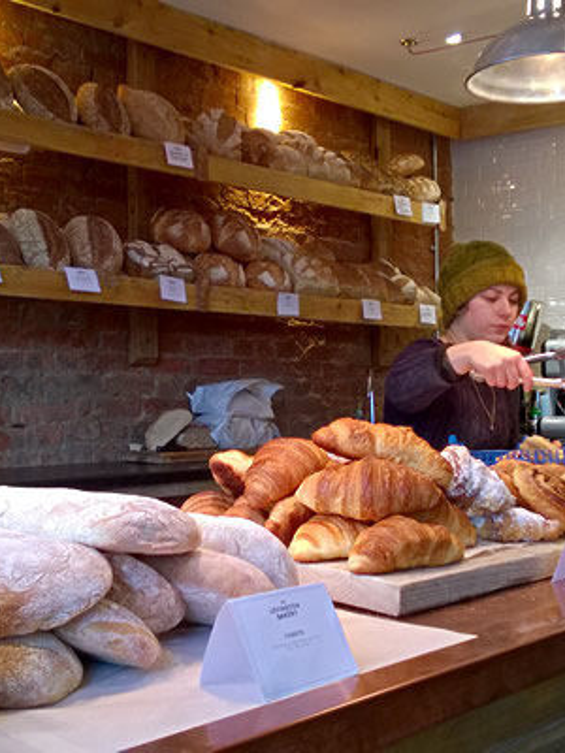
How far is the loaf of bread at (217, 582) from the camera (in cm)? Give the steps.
Opposite edges: (143, 559), (274, 588)
Physical span: about 14.2 cm
Span in pixels = sqrt((274 - 143)^2 + (588 - 559)^2) = 134 px
Focal length: about 990 px
Distance from the camera = focal length * physical span / span in pixels = 990 * 14.2 / 134 = 104.9 cm
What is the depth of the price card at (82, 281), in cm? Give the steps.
Opposite edges: (65, 279), (99, 282)
Physical span: about 12.3 cm
Span in pixels = sqrt((99 - 65)^2 + (282 - 279)^2) = 34 px
Distance from the camera = focal length * physical span / span in pixels = 990 * 12.3 / 34 = 358.1 cm
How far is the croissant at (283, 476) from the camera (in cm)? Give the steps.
Opposite edges: (241, 501), (311, 440)
Physical span: about 13.5 cm
Span in pixels = sqrt((311 - 241)^2 + (501 - 440)^2) = 93 px
Distance from the camera = focal length * physical span / span in pixels = 990 * 13.5 / 93 = 143.7 cm
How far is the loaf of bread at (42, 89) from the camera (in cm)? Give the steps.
Opposite edges: (12, 66), (76, 121)
Physical span: about 30.9 cm
Span in pixels = sqrt((76 - 12)^2 + (121 - 66)^2) = 84 px
Distance from the camera = focal length * physical span / span in pixels = 990 * 30.9 / 84 = 364.2 cm
